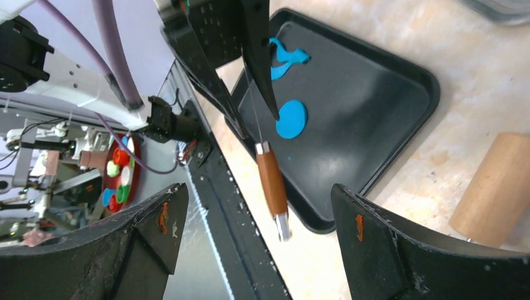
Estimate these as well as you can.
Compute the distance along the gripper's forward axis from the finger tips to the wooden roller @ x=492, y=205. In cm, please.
Around 2.8cm
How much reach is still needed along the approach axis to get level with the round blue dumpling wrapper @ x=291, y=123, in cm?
Around 24.1cm
